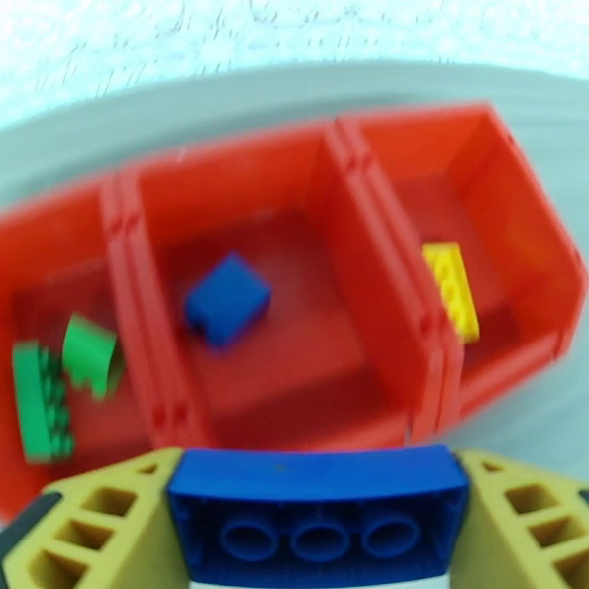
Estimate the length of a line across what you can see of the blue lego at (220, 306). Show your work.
Physical span ≈ 4.7 cm
Endpoints: (196, 330), (257, 272)
Apparent span = sqrt((257 - 196)^2 + (330 - 272)^2) = 84 px
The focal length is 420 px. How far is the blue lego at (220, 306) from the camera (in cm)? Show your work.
Depth = focal length * physical span / apparent span = 420 * 4.7 / 84 = 23.5 cm
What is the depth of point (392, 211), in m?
0.200
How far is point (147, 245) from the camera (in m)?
0.174
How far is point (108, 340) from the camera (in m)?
0.201
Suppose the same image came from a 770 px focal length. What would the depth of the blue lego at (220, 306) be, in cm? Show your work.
Depth = focal length * physical span / apparent span = 770 * 4.7 / 84 = 43.1 cm
